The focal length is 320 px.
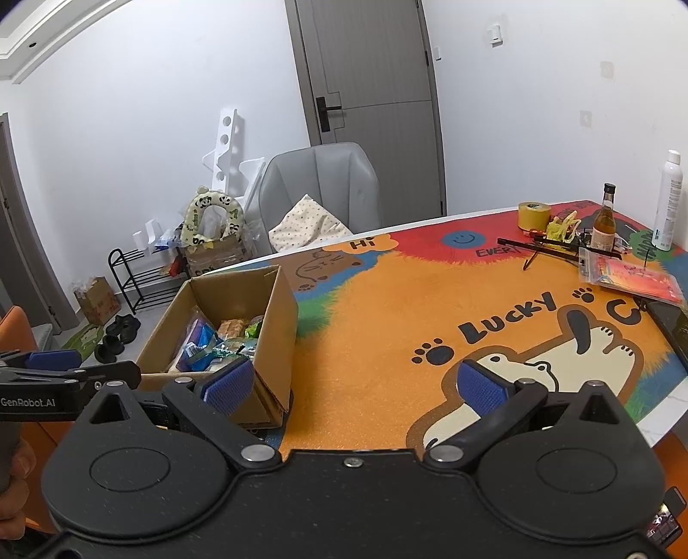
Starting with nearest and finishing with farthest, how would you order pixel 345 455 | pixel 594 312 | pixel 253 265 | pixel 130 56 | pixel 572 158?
pixel 345 455 → pixel 594 312 → pixel 253 265 → pixel 572 158 → pixel 130 56

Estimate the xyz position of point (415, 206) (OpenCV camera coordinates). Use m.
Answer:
(0.450, -0.561, 2.249)

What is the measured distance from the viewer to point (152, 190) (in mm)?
1866

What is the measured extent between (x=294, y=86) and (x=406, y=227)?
5.102ft

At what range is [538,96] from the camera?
3.039 feet

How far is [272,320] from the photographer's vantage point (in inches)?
14.14

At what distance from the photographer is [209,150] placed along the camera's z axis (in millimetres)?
1828

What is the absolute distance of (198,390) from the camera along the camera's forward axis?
0.297ft

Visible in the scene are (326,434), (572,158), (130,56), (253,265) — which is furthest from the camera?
(130,56)

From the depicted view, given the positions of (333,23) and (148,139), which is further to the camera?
(148,139)

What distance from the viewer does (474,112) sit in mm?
1461

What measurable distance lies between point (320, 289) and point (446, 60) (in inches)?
69.70

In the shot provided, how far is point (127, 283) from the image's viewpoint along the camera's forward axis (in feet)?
6.842

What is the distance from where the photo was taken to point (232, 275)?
45.2cm

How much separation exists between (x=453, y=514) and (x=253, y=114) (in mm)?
2162

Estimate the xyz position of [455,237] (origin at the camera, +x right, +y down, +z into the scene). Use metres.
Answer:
(0.223, -0.102, 0.671)

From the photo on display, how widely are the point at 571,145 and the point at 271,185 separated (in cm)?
113.6

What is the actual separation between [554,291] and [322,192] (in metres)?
1.001

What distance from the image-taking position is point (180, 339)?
0.393 meters

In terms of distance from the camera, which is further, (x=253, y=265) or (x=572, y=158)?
(x=572, y=158)

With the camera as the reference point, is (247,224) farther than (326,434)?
Yes

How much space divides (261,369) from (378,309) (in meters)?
0.243

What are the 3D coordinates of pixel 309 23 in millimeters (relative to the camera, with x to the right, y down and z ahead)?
(-270, -1644, 1523)
